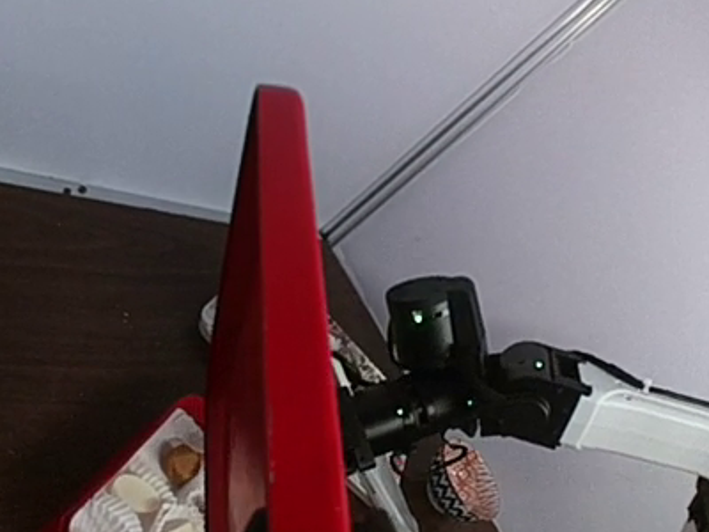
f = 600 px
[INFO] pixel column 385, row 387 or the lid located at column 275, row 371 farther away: pixel column 385, row 387
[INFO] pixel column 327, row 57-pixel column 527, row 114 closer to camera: pixel column 327, row 57
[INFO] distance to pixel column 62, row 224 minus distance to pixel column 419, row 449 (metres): -0.253
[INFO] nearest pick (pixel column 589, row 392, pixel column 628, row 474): pixel column 589, row 392
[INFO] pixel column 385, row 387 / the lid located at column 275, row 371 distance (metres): 0.381
